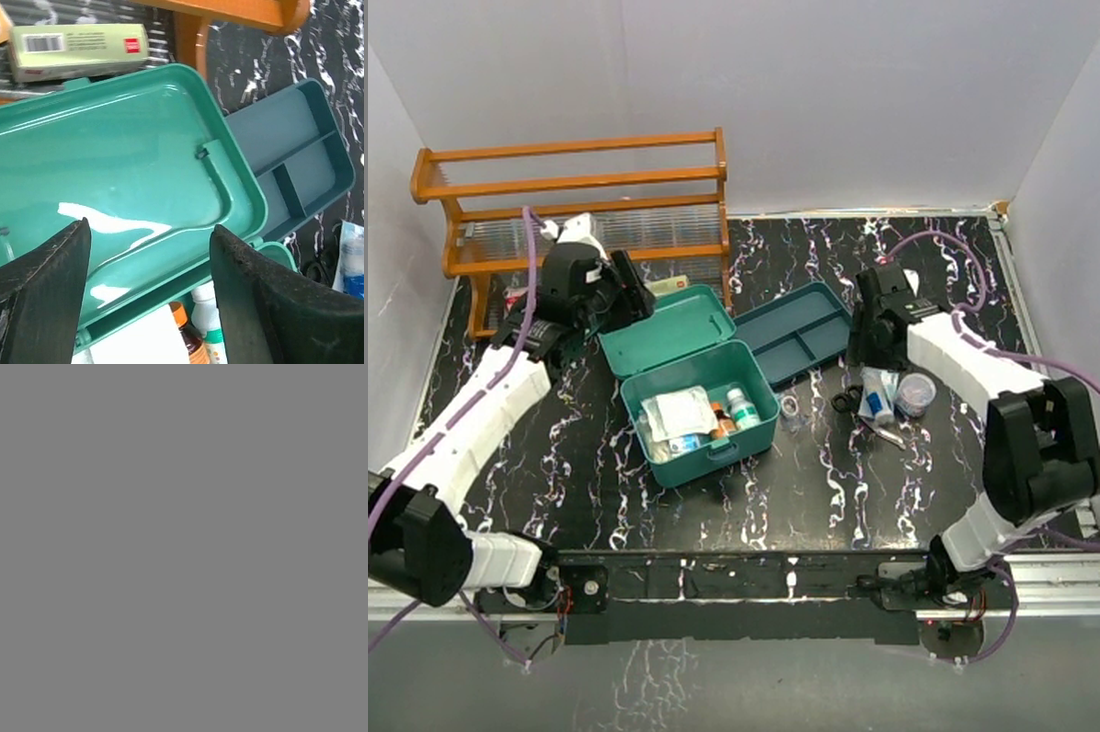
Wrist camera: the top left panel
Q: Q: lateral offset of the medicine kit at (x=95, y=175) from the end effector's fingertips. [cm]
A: left by 4.2 cm
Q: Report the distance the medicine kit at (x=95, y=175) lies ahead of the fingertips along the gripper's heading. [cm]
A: approximately 10.4 cm
